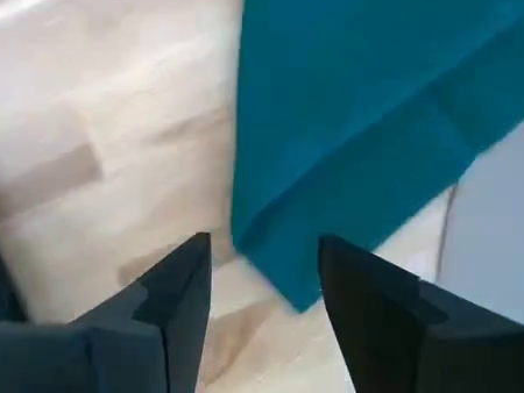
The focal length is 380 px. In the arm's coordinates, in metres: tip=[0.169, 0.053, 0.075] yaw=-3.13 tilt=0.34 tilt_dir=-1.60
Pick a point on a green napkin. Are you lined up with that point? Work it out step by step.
Green napkin: pixel (402, 63)
Where the gripper would land: (254, 224)
Error right in the picture ≈ 0.073 m
Error up in the picture ≈ 0.079 m
Picture right, in the arm's axes = (cos(yaw), sin(yaw)) = (cos(-3.13), sin(-3.13)) = (-1.000, -0.012)
Picture up, in the arm's axes = (-sin(yaw), cos(yaw)) = (0.012, -1.000)
Move = error right · picture right + error up · picture up = 0.073 · (-1.000, -0.012) + 0.079 · (0.012, -1.000) = (-0.072, -0.080) m
New position = tip + move = (0.169, 0.053) + (-0.072, -0.080) = (0.097, -0.027) m
Distance to move = √((-0.072)² + (-0.080)²) = 0.108 m
Lined up (within 0.02 m)? 0.108 ≥ 0.02, so no
